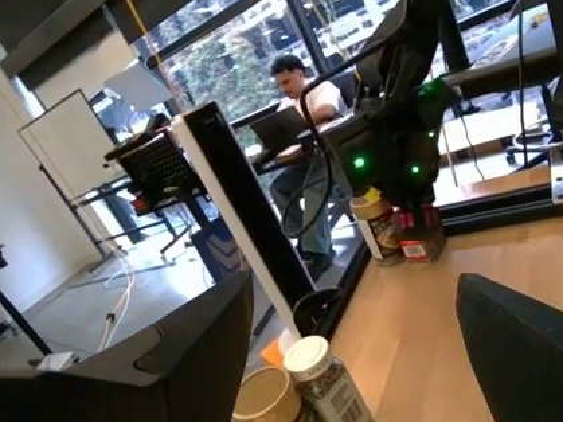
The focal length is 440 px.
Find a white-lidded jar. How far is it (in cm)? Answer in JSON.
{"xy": [316, 368], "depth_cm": 38.1}
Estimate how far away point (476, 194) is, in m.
0.747
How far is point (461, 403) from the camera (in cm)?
40.5
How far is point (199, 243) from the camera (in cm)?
293.1
